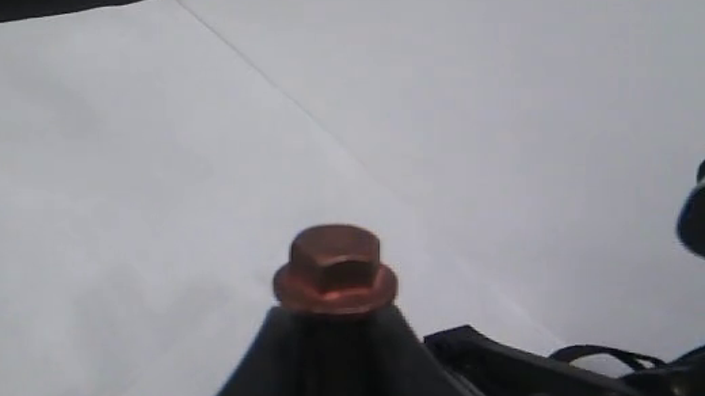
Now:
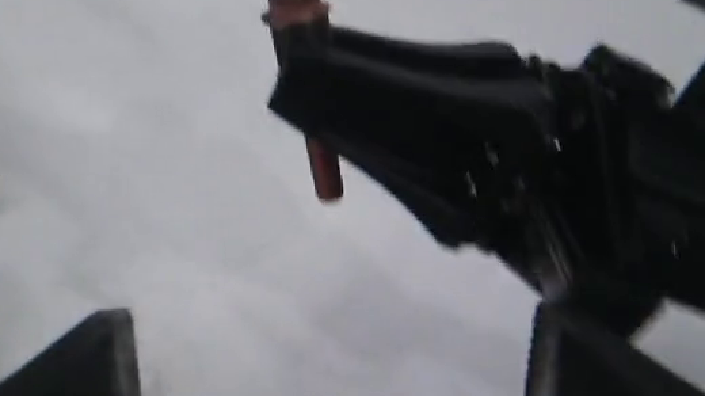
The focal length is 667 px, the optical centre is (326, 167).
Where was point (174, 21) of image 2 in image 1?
[101, 81]
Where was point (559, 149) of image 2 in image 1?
moved
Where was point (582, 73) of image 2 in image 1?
moved
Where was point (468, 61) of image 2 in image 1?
moved
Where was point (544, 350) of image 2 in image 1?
on the gripper
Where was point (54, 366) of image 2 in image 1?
on the gripper
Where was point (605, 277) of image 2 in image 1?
moved
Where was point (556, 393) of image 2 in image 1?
on the gripper
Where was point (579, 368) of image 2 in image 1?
on the gripper
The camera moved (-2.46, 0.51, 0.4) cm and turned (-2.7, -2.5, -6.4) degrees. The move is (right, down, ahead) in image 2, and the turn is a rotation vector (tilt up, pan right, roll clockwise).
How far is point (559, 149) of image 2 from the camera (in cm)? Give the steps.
Match in image 1: it moved, so can't triangulate
Depth: about 20.4 cm
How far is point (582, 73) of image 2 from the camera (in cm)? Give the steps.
Match in image 1: it moved, so can't triangulate
Depth: about 21.0 cm
